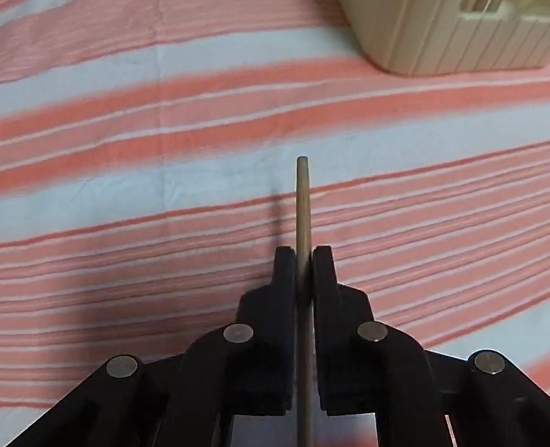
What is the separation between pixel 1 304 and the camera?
14.9 centimetres

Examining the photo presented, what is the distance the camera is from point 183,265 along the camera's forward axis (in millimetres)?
158

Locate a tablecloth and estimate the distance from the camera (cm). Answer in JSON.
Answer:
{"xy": [119, 123], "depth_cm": 18.1}

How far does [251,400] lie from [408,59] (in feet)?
0.585

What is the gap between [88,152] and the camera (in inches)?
6.92

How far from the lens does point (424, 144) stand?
17.7cm

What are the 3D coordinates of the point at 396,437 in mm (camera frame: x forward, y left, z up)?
(55, -20, -38)

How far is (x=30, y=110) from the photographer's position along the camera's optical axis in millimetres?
185

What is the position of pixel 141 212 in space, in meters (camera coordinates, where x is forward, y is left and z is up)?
(0.166, 0.061, 0.004)

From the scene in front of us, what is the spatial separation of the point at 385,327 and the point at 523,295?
11.2 centimetres

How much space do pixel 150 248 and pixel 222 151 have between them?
0.057 meters

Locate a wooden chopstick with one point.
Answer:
(301, 203)

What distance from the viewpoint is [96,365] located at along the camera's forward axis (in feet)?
0.466

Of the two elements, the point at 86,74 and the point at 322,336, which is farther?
the point at 86,74

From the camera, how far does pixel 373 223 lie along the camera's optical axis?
164mm

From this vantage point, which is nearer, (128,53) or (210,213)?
(210,213)

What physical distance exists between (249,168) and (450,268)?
0.102 metres

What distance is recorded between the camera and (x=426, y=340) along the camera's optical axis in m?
0.146

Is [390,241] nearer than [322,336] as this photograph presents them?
No
